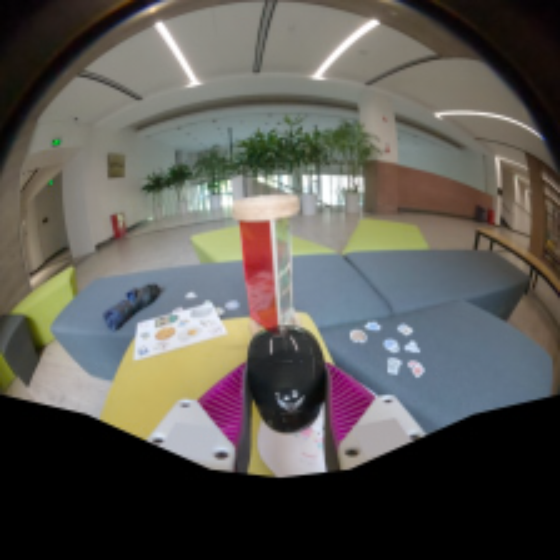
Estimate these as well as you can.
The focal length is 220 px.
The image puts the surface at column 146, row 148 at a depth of 4.98 meters.
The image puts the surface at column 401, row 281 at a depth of 0.69 meters.
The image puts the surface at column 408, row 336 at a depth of 0.43 meters.
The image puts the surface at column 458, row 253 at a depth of 0.92 meters.
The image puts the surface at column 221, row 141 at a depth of 5.76 meters.
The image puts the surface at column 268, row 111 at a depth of 4.80 meters.
